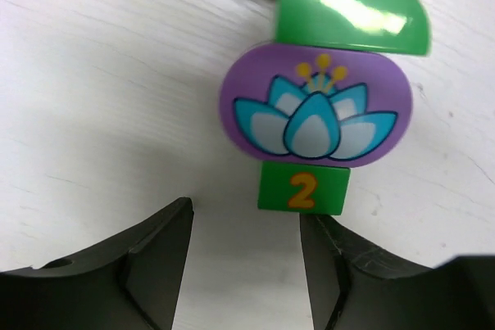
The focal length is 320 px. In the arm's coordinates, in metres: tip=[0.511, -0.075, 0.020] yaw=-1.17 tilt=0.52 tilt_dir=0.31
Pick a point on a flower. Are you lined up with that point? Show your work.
Flower: at (310, 121)
Where the gripper would land: (244, 202)
Error right in the picture: about 0.020 m
Error up in the picture: about 0.048 m
Picture right, in the arm's axes = (cos(yaw), sin(yaw)) = (cos(-1.17), sin(-1.17)) = (0.390, -0.921)
Picture up, in the arm's axes = (-sin(yaw), cos(yaw)) = (0.921, 0.390)
Move = error right * picture right + error up * picture up = 0.020 * (0.390, -0.921) + 0.048 * (0.921, 0.390) = (0.052, 0.000) m
New position = tip + move = (0.511, -0.075) + (0.052, 0.000) = (0.563, -0.075) m
Distance to move = sqrt(0.052^2 + 0.000^2) = 0.052 m
Lined up (within 0.02 m)? 0.052 >= 0.02, so no
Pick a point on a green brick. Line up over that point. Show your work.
Green brick: at (317, 192)
Where the gripper would land: (244, 202)
Error right in the picture: about 0.026 m
Error up in the picture: about 0.022 m
Picture right, in the arm's axes = (cos(yaw), sin(yaw)) = (cos(-1.17), sin(-1.17)) = (0.390, -0.921)
Picture up, in the arm's axes = (-sin(yaw), cos(yaw)) = (0.921, 0.390)
Move = error right * picture right + error up * picture up = 0.026 * (0.390, -0.921) + 0.022 * (0.921, 0.390) = (0.030, -0.015) m
New position = tip + move = (0.511, -0.075) + (0.030, -0.015) = (0.541, -0.090) m
Distance to move = sqrt(0.030^2 + (-0.015)^2) = 0.034 m
Lined up already (within 0.02 m)? 0.034 >= 0.02, so no
